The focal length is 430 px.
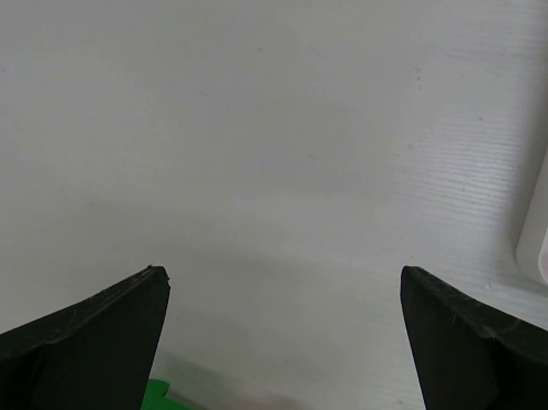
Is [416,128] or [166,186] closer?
[416,128]

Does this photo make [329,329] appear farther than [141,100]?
No

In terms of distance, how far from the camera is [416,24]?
0.265m

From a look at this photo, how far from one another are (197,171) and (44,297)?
145mm

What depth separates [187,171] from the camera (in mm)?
293

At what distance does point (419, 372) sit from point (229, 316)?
177 millimetres

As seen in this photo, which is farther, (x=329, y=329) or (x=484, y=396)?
(x=329, y=329)

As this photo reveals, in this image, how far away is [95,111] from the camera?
1.012 ft

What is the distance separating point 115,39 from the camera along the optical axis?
30.7cm

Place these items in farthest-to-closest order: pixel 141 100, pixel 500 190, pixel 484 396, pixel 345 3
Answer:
pixel 141 100
pixel 345 3
pixel 500 190
pixel 484 396

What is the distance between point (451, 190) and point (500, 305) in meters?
0.075

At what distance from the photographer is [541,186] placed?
0.803 ft

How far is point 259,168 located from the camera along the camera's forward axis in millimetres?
282

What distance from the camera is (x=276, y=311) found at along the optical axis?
277mm

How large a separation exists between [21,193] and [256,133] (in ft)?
0.582

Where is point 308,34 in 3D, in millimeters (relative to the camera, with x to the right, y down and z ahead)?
(22, -108, 279)

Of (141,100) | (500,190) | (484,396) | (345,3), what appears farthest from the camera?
(141,100)

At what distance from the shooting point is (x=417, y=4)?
0.265m

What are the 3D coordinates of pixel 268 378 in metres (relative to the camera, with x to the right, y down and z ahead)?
(-0.004, 0.113, 0.276)

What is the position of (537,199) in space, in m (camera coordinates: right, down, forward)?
(0.154, -0.003, 0.245)

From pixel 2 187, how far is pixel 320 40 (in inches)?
9.73

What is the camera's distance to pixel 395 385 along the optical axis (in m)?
0.259

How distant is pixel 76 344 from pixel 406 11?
0.852 feet
